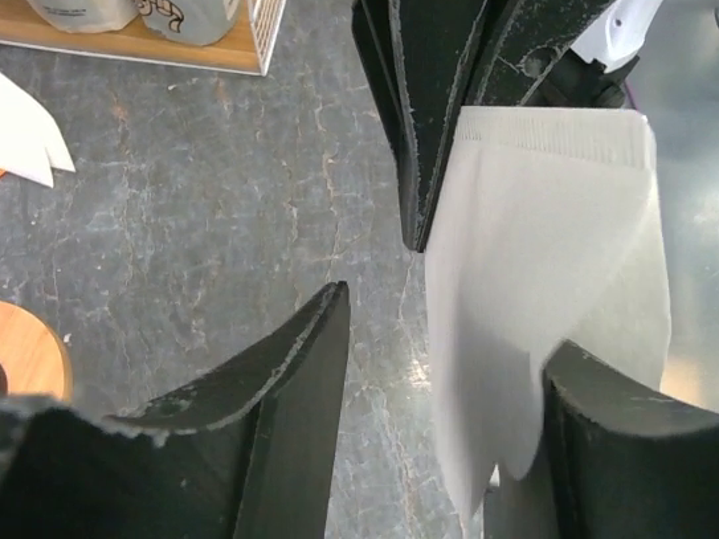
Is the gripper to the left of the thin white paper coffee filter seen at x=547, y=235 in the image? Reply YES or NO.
YES

